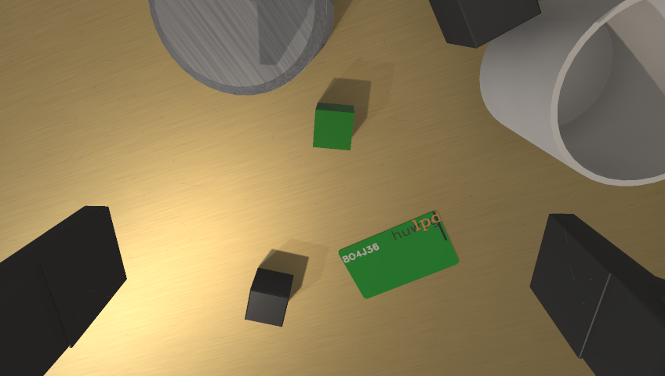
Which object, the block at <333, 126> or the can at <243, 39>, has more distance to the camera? The block.
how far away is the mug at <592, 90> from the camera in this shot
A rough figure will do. Approx. 26 cm.
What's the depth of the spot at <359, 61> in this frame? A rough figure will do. Approx. 26 cm.
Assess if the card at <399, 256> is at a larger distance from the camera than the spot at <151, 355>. No.
